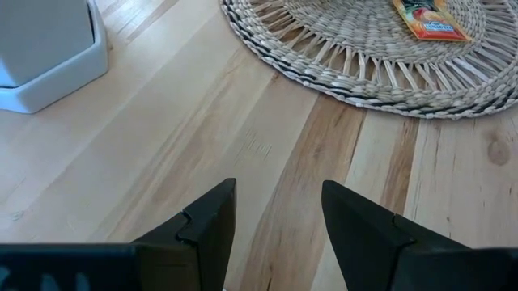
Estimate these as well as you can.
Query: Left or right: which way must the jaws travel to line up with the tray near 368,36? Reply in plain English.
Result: The side of the gripper that the tray near 368,36 is on is the right.
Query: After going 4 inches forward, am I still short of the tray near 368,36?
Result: yes
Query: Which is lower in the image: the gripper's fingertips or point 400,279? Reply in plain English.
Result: In the image, point 400,279 appears lower than the gripper's fingertips.
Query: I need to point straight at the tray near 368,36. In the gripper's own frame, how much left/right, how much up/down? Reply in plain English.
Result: To center the tray near 368,36 on the tool axis, the gripper moves 3.9 inches to the right and 2.8 inches up.
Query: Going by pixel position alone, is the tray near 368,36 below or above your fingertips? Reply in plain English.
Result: The tray near 368,36 appears above the fingertips in the picture.
